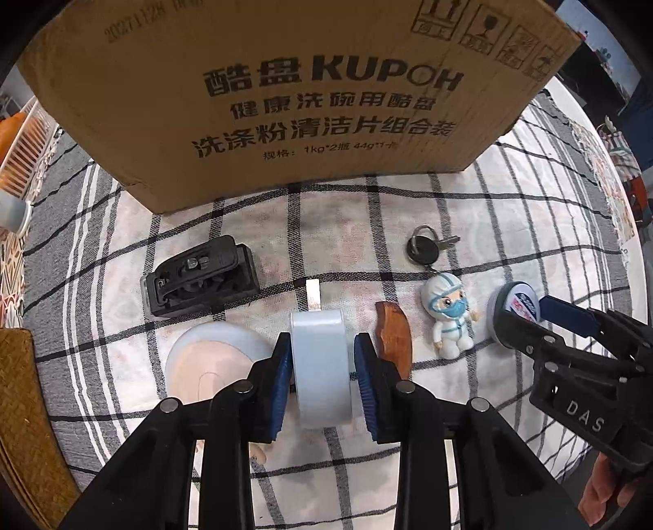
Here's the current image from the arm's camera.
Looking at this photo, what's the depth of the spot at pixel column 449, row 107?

roughly 8.8 cm

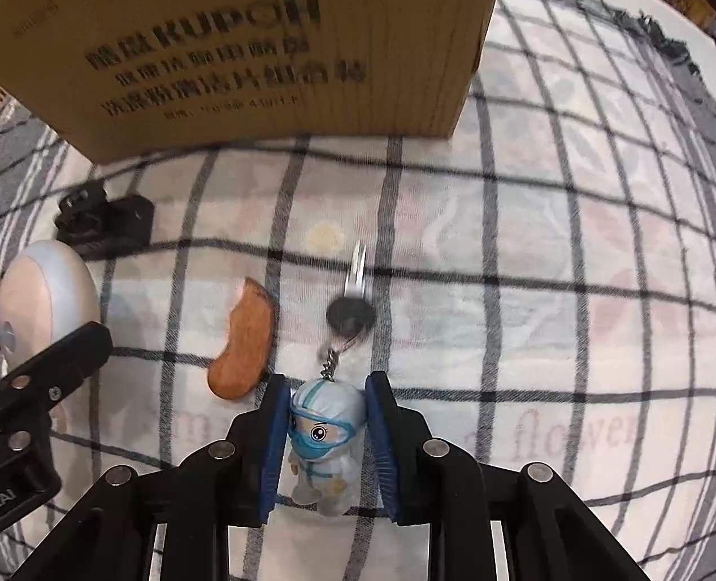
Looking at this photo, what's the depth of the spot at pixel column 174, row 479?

roughly 6.2 cm

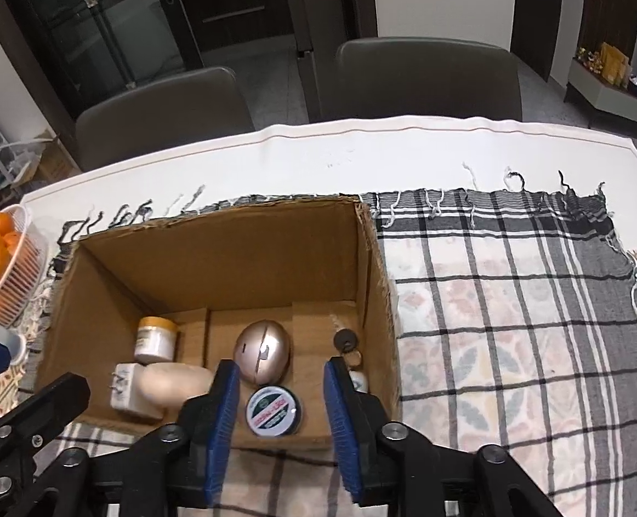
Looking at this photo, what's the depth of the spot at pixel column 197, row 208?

roughly 45.2 cm

